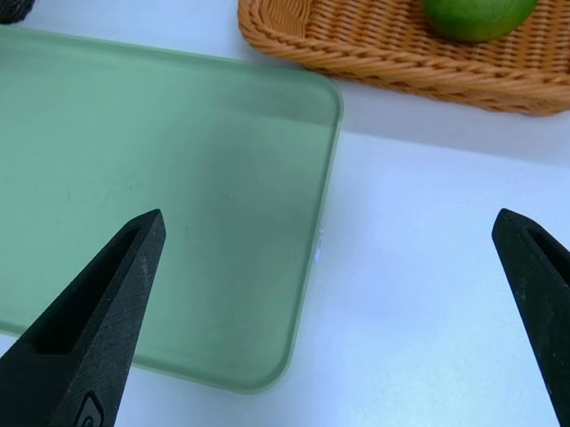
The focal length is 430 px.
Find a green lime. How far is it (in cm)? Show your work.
Pixel: (471, 20)
Endpoints: (429, 20), (523, 20)
Apparent size = 523 - 429 = 94 px
Real size ≈ 7.2 cm
Distance = focal length × real size / apparent size = 430 × 7.2 / 94 = 32.9 cm
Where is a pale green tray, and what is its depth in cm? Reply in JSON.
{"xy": [78, 132], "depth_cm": 38.6}
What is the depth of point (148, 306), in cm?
35.1
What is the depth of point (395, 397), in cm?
32.5
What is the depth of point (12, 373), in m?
0.068
